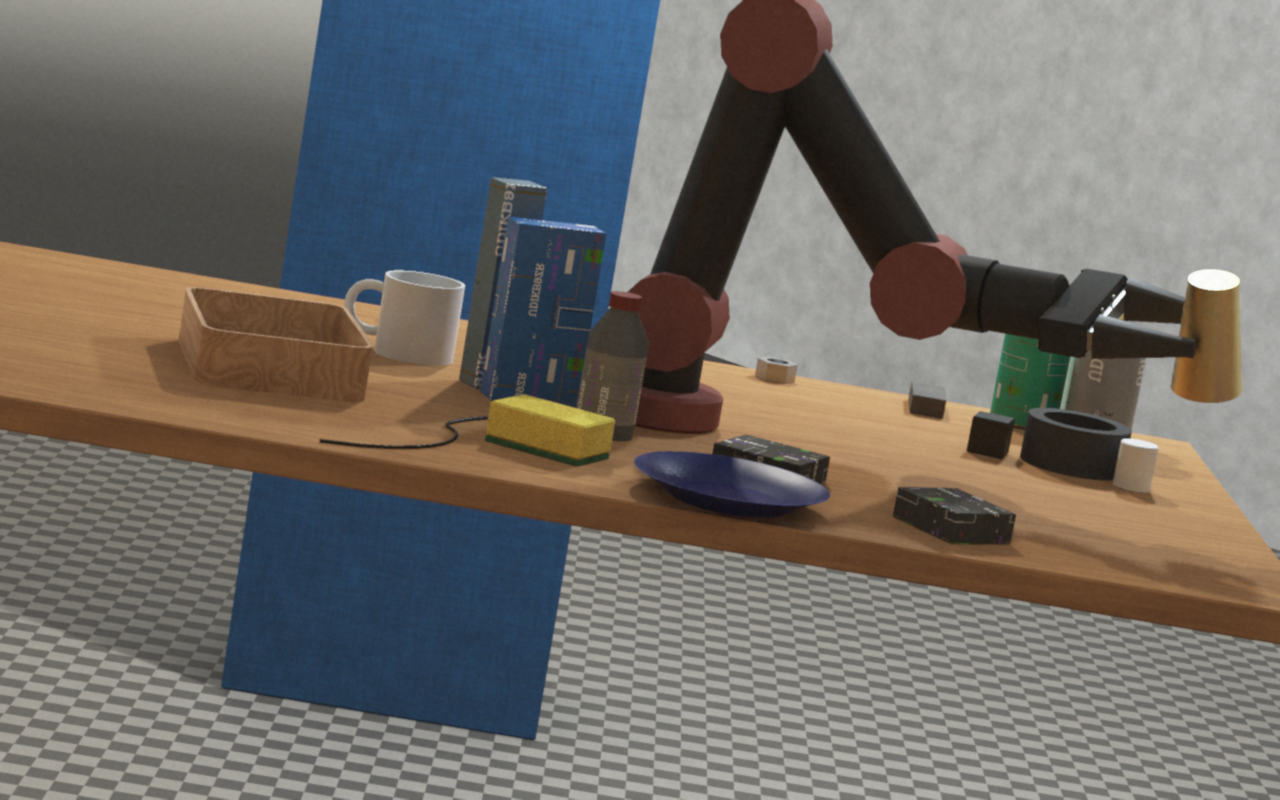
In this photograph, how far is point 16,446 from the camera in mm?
5809

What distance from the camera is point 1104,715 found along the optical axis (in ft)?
17.215

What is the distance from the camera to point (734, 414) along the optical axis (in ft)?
10.340

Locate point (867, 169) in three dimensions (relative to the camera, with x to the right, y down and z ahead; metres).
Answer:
(0.219, -0.222, 2.987)

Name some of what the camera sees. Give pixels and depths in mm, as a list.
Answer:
- sponge (550,430): 2796 mm

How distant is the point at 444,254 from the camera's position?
4.441 m

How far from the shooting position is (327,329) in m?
3.086

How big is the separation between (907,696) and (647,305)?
2.283 metres

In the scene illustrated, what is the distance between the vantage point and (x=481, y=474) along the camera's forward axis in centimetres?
269.5

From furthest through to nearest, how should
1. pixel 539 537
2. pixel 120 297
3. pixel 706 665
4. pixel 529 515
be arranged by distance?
pixel 706 665 > pixel 539 537 > pixel 120 297 > pixel 529 515

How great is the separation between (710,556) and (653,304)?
2916mm

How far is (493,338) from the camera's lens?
302.0 cm

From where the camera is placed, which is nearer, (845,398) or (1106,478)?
(1106,478)

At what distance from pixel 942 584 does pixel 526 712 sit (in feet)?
6.378

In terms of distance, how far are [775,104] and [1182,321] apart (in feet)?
1.437

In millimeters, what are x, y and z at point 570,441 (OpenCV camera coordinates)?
(-63, 37, 2787)

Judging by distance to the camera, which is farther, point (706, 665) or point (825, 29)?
point (706, 665)

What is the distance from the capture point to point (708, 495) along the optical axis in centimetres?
266.9
